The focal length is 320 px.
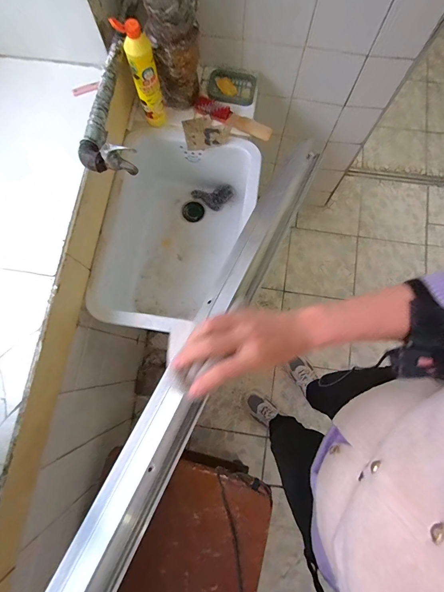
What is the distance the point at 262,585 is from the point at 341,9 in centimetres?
188.8

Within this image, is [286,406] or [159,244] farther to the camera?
[286,406]

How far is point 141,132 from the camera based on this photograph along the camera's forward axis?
0.839 meters

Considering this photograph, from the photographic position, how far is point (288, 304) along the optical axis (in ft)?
4.687

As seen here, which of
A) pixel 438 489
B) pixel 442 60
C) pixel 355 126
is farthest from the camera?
pixel 442 60

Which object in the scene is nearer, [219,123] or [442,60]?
[219,123]

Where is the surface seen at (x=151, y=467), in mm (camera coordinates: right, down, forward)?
(-79, 193, 354)

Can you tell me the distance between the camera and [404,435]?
304 millimetres

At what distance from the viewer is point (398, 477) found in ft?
0.884

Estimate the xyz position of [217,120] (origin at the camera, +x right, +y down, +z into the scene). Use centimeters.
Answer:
(-1.2, -46.3, 83.5)

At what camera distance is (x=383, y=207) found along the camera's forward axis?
1536 millimetres

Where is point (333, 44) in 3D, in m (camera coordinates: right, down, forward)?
(0.269, -0.608, 0.763)

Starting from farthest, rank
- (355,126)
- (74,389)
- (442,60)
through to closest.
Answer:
(442,60), (355,126), (74,389)

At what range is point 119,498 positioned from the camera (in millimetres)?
335

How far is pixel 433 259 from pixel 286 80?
109.4cm

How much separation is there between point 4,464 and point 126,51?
2.675 feet

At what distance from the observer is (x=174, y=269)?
96.1cm

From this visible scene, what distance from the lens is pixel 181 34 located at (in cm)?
65.5

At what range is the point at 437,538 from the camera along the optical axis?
0.697 ft

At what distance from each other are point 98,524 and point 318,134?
1162mm

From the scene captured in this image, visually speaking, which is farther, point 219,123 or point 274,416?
point 274,416

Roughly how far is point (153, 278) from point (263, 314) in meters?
0.650

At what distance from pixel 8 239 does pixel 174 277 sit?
0.470m
